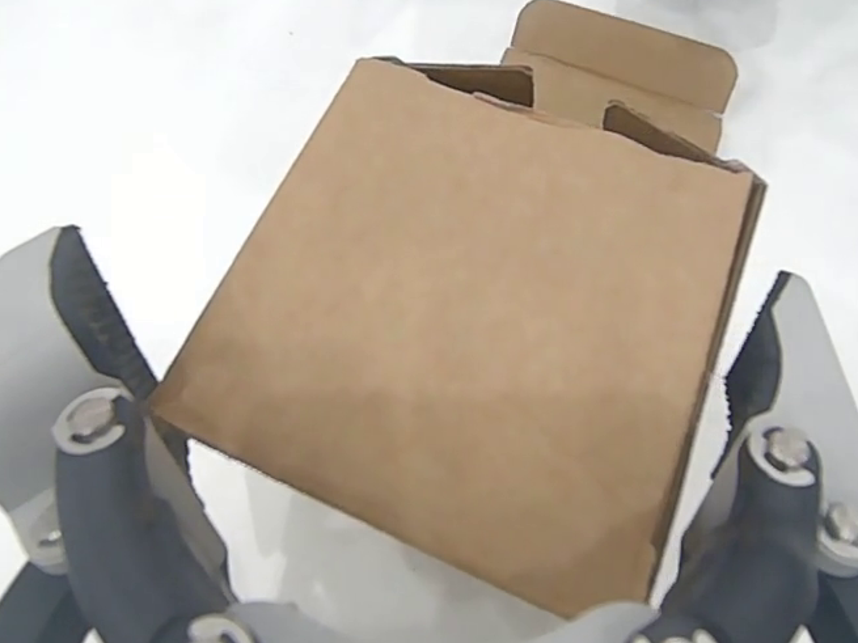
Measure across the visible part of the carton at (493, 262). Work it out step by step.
True span ≈ 8.1 cm
Endpoints: (292, 164), (713, 370)
Span in pixels = √((713 − 292)² + (370 − 164)²) = 469 px
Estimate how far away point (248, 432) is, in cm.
9.5
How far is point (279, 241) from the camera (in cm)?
11.0
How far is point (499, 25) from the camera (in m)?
0.239
